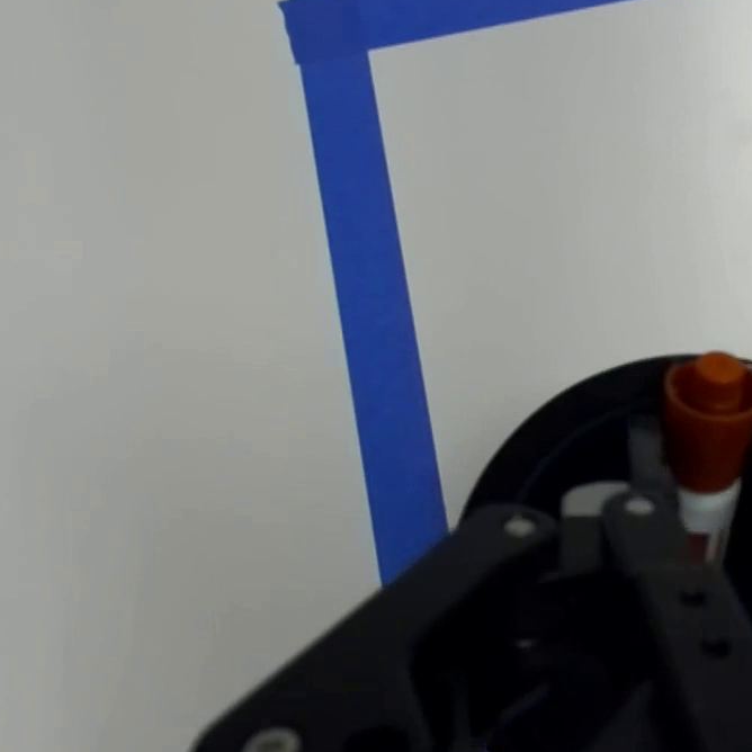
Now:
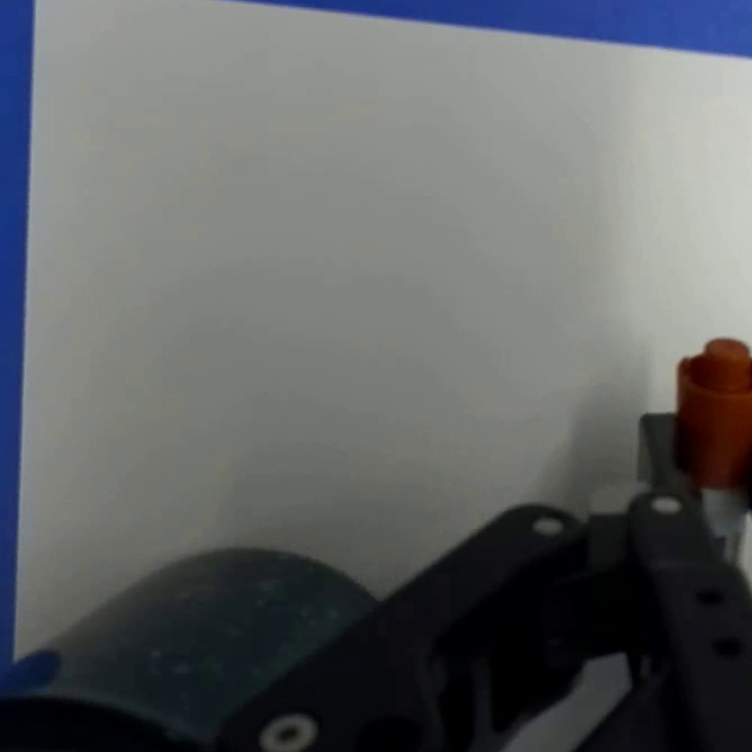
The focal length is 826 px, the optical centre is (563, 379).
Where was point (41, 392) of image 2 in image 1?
[433, 349]
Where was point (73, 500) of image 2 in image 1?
[477, 427]
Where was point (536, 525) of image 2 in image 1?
on the gripper
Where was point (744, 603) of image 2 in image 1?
on the gripper
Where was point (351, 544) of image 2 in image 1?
hidden
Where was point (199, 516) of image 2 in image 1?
hidden
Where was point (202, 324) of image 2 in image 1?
[543, 261]
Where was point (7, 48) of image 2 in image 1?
[358, 111]
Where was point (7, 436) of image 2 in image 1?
[415, 392]
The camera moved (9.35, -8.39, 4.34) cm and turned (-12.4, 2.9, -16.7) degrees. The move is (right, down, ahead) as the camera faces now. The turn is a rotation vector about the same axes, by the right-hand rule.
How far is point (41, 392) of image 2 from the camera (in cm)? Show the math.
Same point in image 1: (433, 349)
Lens distortion: small
Corrected for the turn = (433, 349) rotated by (12.4, -2.9, 16.7) degrees = (426, 122)
Disparity in x = 426 − 41 = 385 px
Pixels from centre = 426 − 563 = -137 px
Depth = (focal length × move right − pixels from centre × move ahead) / disparity = (826 × 9.35 − (-137) × 4.34) / 385 = (7723.1 − (-594.58)) / 385 = 8317.68 / 385 = 21.6 cm
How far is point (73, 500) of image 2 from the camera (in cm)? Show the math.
Same point in image 1: (477, 427)
Lens distortion: small
Corrected for the turn = (477, 427) rotated by (12.4, -2.9, 16.7) degrees = (449, 216)
Disparity in x = 449 − 73 = 376 px
Pixels from centre = 449 − 563 = -114 px
Depth = (focal length × move right − pixels from centre × move ahead) / disparity = (826 × 9.35 − (-114) × 4.34) / 376 = (7723.1 − (-494.76)) / 376 = 8217.86 / 376 = 21.9 cm
